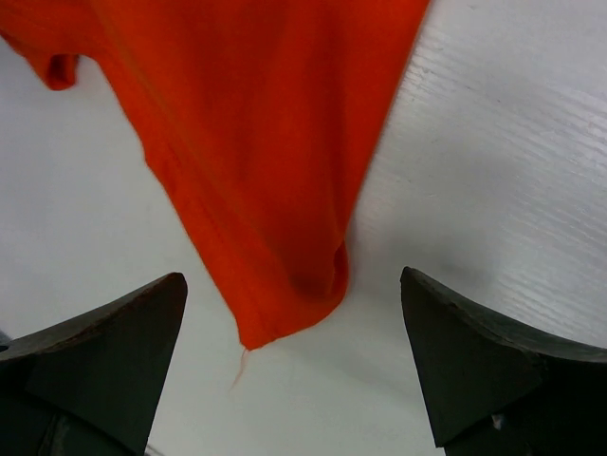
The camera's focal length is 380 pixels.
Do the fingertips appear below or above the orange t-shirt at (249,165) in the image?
In the image, the fingertips are below the orange t-shirt at (249,165).
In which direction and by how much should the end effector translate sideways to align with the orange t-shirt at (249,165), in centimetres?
Just about 1.8 cm left.
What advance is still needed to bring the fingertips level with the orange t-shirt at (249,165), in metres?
Close to 0.041 m.
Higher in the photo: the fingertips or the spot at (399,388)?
In the photo, the fingertips appear higher than the spot at (399,388).
